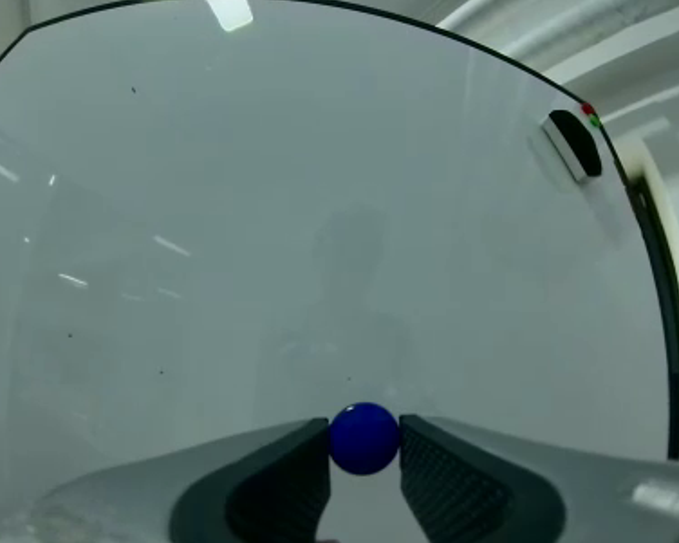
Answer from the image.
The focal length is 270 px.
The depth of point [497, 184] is 26.1 cm.
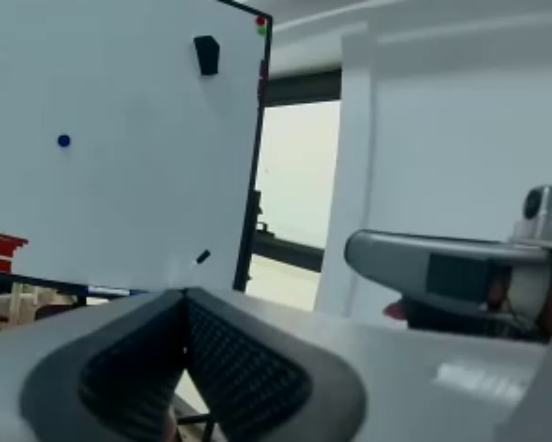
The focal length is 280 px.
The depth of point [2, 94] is 40.4 cm.
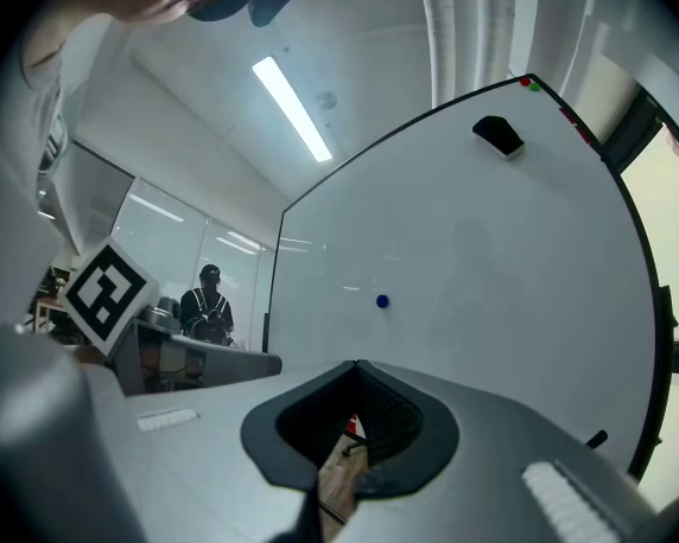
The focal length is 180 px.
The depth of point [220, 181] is 225.6 cm.
